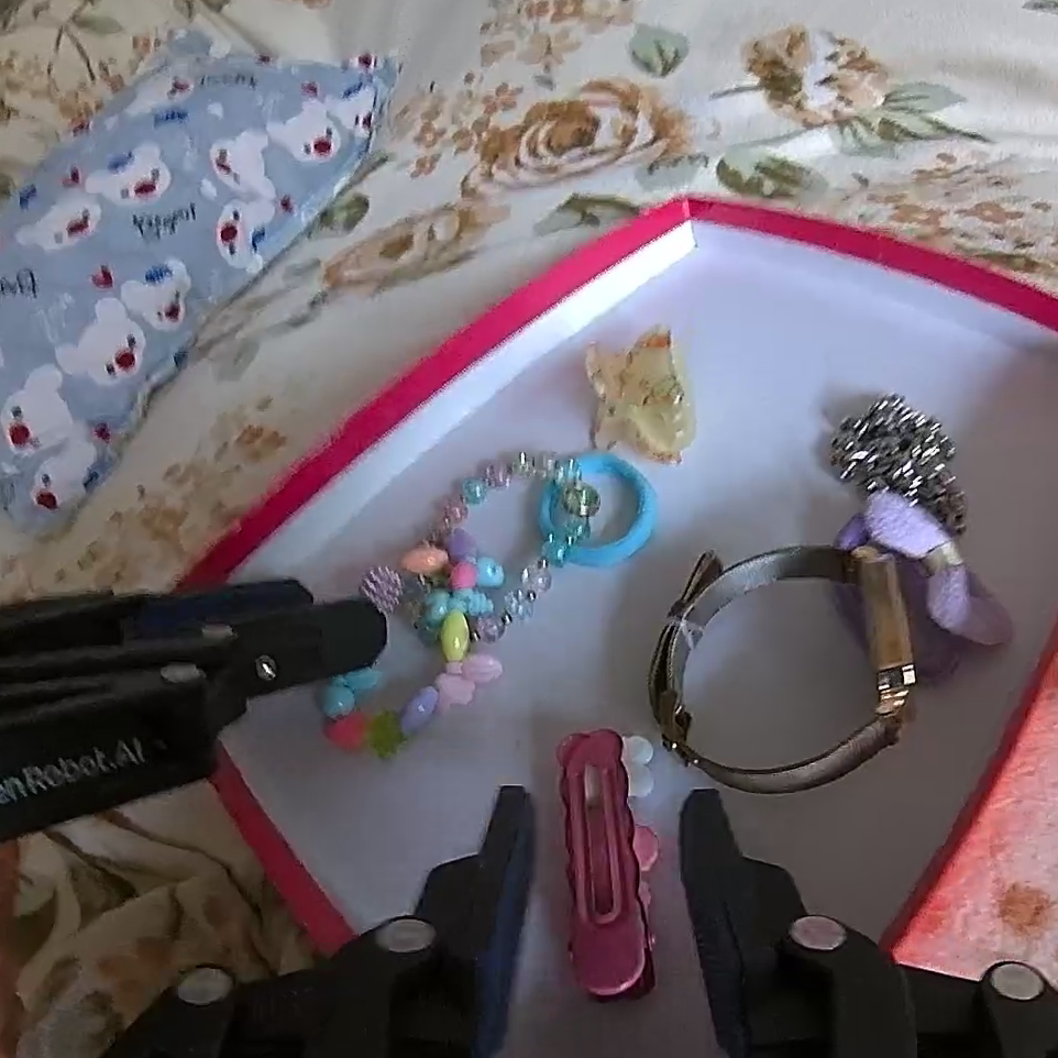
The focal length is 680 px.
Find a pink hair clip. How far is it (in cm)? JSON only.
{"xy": [606, 869], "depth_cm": 12.9}
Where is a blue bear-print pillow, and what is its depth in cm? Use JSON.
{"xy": [144, 242], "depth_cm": 38.4}
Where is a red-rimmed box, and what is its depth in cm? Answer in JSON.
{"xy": [1014, 447], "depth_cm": 17.6}
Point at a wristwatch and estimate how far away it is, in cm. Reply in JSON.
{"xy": [793, 671], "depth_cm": 15.5}
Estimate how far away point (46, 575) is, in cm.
33.8
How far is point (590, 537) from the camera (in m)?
0.193
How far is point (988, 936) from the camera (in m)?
0.109
